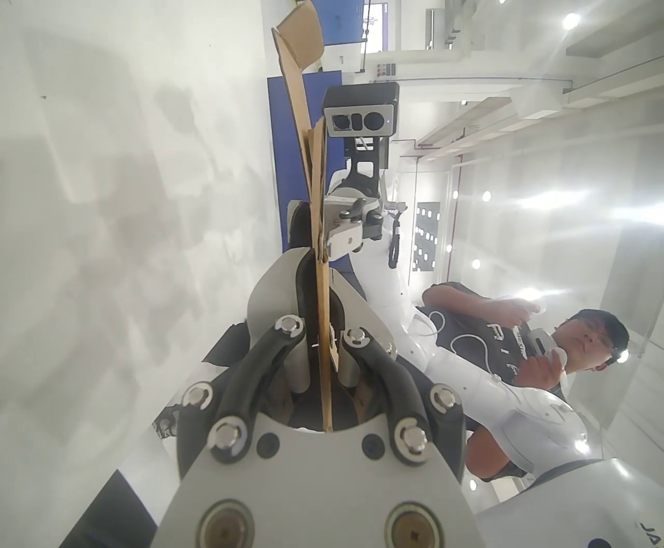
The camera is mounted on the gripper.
* **pixel (503, 176) depth (from camera):** 5.96 meters
* **pixel (466, 261)–pixel (313, 259) distance:** 8.27 meters
* **distance camera to pixel (362, 155):** 0.27 meters
* **pixel (313, 259) depth estimate:** 0.13 meters
